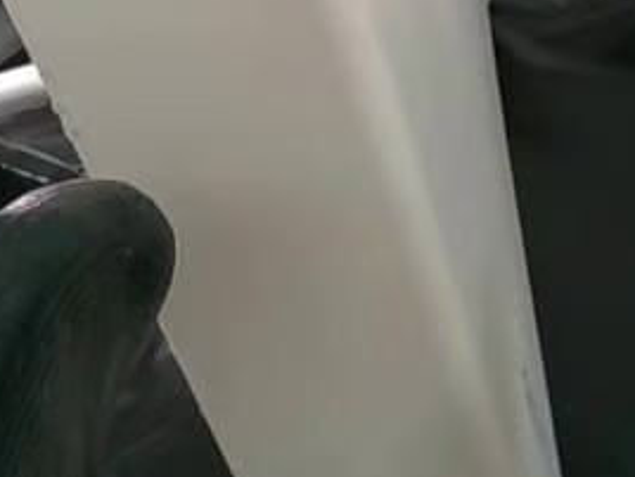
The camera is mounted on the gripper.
Figure out whether the point at (x=84, y=207) or the point at (x=311, y=172) is nearer the camera. Answer: the point at (x=84, y=207)
is the point at (x=91, y=340) further away than 4 centimetres from cam Answer: yes
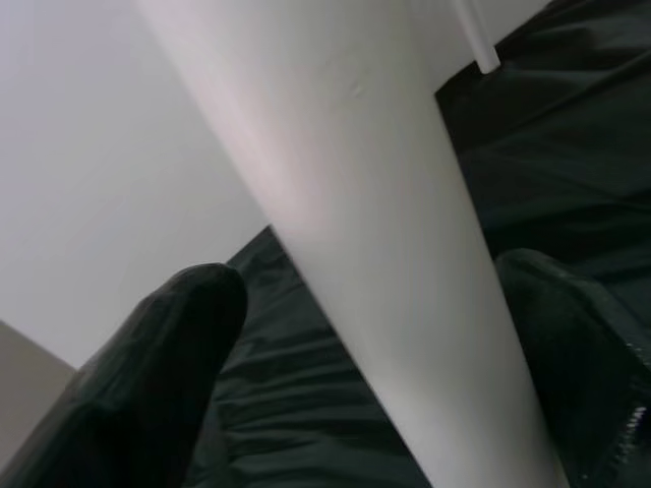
is the point at (x=409, y=92) further away than 2 centimetres from cam Answer: yes
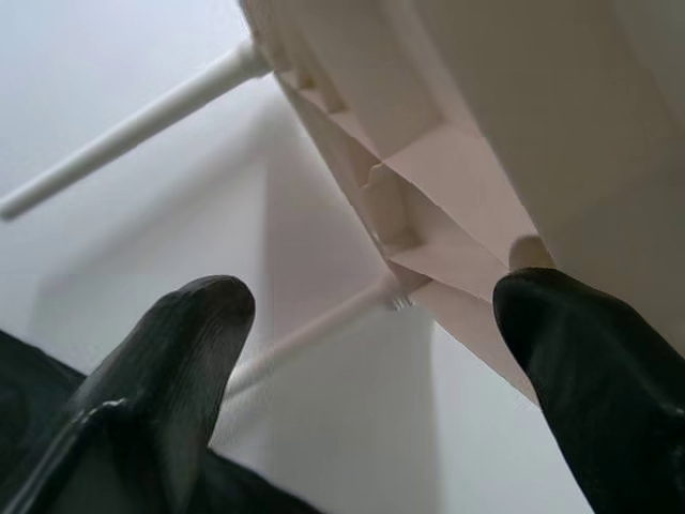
is the point at (x=546, y=333) further away than 4.3 centimetres from cam Answer: yes
